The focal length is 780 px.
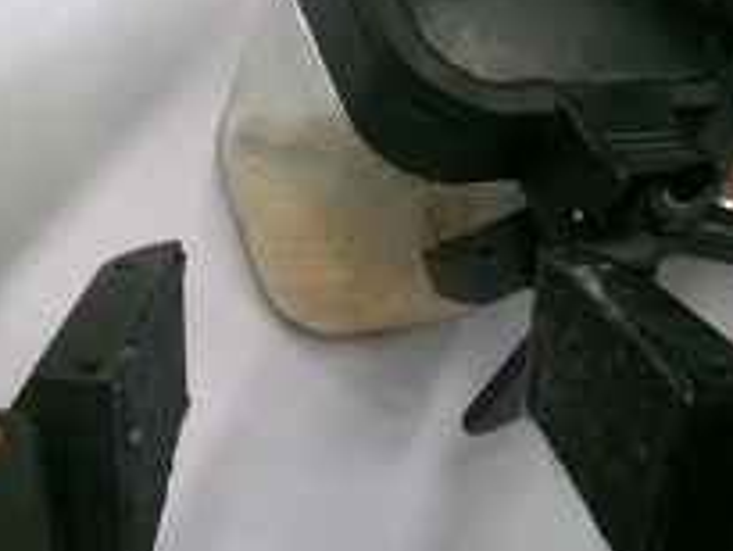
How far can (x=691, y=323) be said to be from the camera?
0.281ft

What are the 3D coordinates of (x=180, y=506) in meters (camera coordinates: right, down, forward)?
(-0.040, 0.050, 0.162)

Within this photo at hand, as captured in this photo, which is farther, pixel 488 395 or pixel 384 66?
pixel 488 395

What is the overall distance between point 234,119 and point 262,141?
14mm

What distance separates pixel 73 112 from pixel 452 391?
0.124 meters

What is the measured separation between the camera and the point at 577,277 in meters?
0.097

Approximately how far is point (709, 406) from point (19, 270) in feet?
0.493

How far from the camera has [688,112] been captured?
14.7cm

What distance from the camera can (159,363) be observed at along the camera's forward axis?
89 millimetres

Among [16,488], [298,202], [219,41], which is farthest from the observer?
[219,41]

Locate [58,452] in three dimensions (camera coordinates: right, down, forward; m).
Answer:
(-0.030, 0.017, 0.072)

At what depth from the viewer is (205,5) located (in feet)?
0.783

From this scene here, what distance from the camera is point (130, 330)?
80mm

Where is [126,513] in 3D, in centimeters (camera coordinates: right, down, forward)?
(-2.4, 2.3, 7.4)

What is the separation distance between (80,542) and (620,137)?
104 millimetres

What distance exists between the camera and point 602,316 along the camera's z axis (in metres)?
0.090

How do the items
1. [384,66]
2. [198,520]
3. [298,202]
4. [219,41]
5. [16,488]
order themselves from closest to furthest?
[16,488], [384,66], [198,520], [298,202], [219,41]

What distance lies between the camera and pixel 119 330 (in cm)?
8.0

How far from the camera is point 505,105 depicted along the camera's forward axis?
0.420 ft

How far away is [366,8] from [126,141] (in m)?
0.097

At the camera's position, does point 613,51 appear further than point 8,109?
No

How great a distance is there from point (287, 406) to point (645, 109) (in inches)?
3.92

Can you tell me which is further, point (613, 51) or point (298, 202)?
point (298, 202)
